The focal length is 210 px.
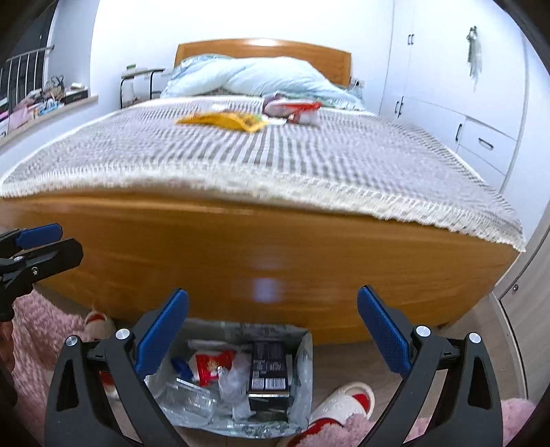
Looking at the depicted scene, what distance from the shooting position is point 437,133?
1015 mm

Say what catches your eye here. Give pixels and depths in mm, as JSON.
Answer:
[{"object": "black box", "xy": [268, 371], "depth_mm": 275}, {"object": "lined trash bin", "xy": [306, 347], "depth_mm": 302}, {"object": "red packet", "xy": [209, 366], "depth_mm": 315}, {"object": "red-and-white packet", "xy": [299, 110], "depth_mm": 441}, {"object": "yellow wrapper", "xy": [223, 120], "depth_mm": 329}]

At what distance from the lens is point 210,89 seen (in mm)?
1255

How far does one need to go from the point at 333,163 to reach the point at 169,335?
235 mm

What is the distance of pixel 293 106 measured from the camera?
439 mm

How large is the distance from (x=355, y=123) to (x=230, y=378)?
0.714 m

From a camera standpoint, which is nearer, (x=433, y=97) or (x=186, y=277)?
(x=186, y=277)

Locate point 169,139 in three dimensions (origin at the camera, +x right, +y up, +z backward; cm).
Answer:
(-15.1, 12.8, -26.1)

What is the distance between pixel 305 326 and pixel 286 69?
1313mm

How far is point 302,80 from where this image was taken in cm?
98.4

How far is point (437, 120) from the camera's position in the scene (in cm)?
98.6

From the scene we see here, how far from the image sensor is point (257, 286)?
0.262 m

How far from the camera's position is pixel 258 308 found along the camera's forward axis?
0.974ft

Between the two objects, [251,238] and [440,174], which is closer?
[251,238]

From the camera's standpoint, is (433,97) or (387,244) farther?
(433,97)

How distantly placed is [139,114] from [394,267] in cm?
75.7

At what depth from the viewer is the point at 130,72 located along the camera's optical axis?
124.6 centimetres

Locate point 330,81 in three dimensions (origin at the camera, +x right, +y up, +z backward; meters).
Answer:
(0.544, 1.396, -1.613)
